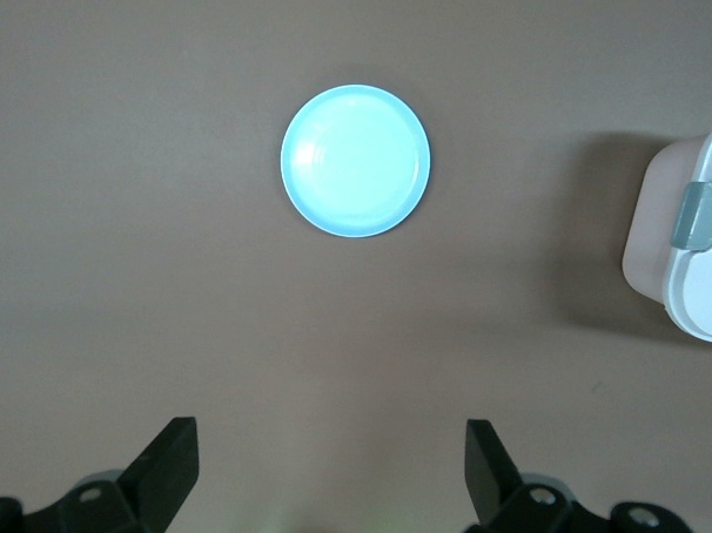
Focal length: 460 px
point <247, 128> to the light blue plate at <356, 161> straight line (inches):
5.7
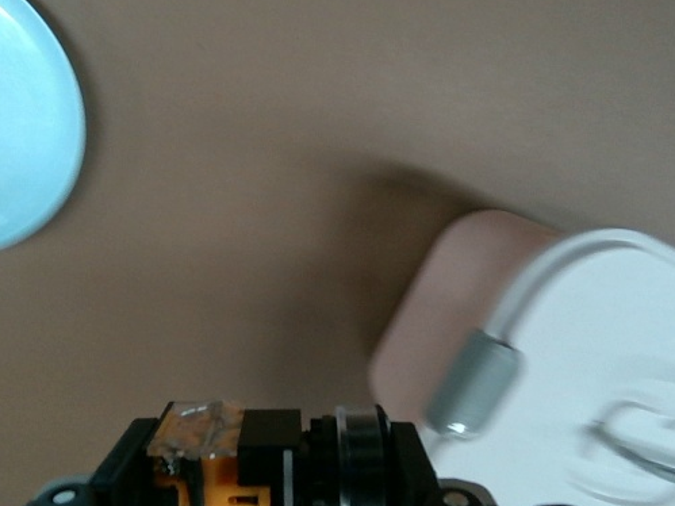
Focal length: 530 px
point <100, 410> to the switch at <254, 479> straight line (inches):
13.7
